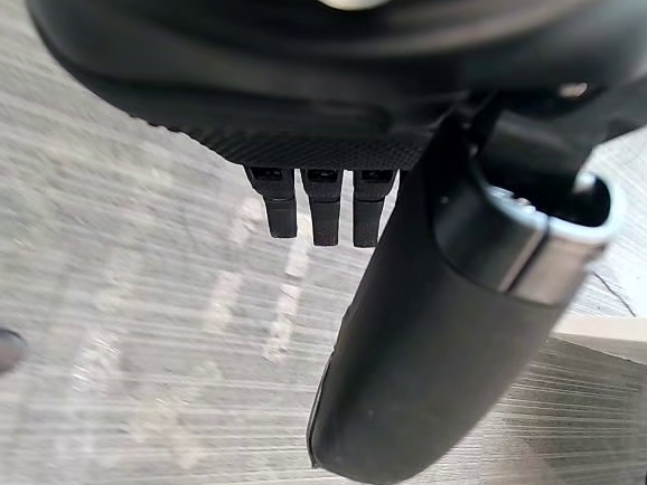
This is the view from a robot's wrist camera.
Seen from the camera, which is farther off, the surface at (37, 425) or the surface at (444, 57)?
surface at (37, 425)
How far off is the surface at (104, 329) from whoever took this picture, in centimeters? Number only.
52.9
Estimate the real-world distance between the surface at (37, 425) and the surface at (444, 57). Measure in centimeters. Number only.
67.3
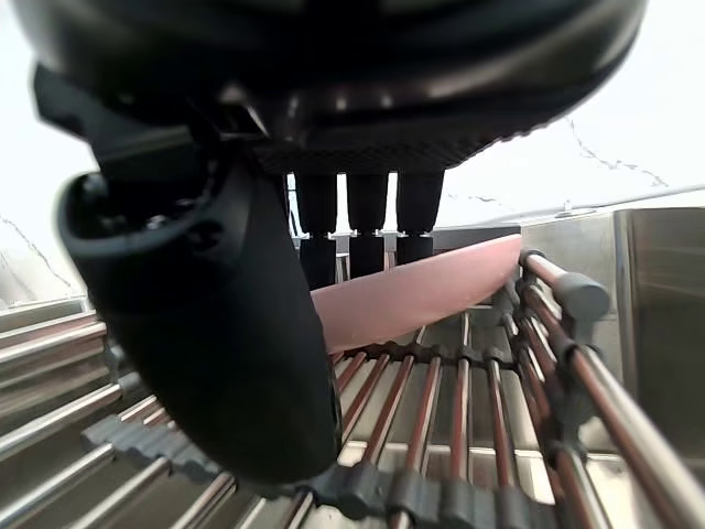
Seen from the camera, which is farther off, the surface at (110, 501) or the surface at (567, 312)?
surface at (110, 501)
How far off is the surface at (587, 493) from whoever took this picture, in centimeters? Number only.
7.5
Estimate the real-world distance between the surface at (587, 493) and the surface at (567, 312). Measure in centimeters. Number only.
4.1
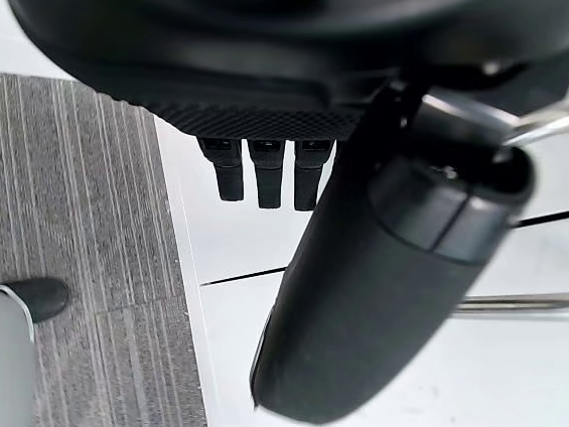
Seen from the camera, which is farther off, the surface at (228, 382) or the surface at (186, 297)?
surface at (186, 297)
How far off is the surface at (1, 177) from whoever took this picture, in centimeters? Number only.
50.5
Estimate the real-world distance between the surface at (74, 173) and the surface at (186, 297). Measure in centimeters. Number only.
31.3
